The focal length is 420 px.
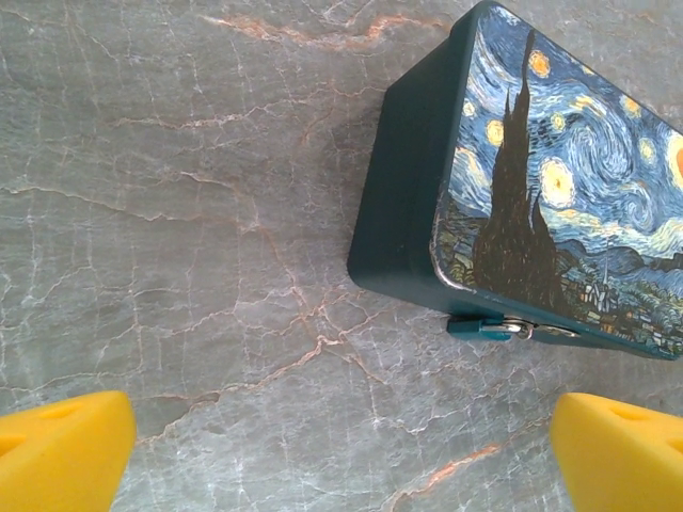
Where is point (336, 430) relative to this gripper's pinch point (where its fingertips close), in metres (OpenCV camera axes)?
(-0.001, 0.052, 0.116)

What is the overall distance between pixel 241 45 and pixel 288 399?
0.176 metres

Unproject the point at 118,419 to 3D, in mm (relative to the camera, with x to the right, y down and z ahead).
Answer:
(-47, 35, 89)

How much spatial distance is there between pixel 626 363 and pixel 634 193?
16.9cm

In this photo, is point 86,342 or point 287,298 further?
point 287,298

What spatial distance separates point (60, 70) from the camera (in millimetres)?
173

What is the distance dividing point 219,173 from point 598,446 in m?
0.175

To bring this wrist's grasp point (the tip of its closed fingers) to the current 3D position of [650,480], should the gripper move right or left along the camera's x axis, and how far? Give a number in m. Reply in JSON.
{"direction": "right", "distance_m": 0.049}

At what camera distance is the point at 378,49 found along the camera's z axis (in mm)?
244

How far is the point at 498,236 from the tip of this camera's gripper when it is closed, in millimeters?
107

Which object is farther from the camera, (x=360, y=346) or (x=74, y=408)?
(x=360, y=346)

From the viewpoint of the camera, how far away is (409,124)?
0.657ft

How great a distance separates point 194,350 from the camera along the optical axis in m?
0.185

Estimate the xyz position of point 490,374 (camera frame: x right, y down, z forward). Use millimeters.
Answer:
(95, 72, 256)

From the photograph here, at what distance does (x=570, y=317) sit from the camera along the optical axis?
182 mm

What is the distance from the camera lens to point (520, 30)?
185mm

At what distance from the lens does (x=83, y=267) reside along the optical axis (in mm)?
170

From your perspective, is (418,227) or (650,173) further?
(650,173)

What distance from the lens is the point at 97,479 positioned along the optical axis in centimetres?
8.2

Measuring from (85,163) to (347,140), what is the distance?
0.126 meters

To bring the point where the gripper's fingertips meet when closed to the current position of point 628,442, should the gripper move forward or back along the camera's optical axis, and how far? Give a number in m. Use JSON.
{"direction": "back", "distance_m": 0.023}

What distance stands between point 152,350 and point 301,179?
10.7cm

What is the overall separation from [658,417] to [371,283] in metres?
0.137

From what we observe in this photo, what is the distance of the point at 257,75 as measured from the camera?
21.0 centimetres

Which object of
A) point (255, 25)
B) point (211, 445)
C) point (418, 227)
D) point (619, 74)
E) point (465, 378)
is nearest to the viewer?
point (418, 227)

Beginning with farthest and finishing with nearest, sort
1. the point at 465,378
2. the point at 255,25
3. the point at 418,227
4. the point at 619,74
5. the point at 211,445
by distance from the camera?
the point at 619,74
the point at 465,378
the point at 255,25
the point at 211,445
the point at 418,227

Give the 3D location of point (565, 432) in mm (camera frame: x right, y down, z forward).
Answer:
(49, 38, 90)
